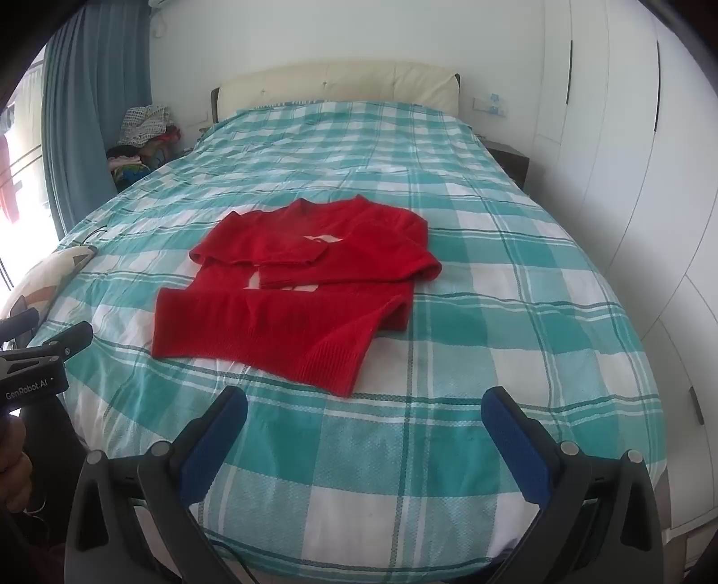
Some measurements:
Input: Which is the more distant of the surface at column 361, row 499 and the surface at column 436, row 355? Return JSON.
Output: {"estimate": "surface at column 436, row 355"}
Input: Which is the more distant of the surface at column 308, row 347 and the surface at column 289, row 144? Return JSON.
Output: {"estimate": "surface at column 289, row 144"}
Input: Which is the more distant of the surface at column 584, row 351 and the surface at column 400, row 118? Return JSON.
Output: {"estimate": "surface at column 400, row 118"}
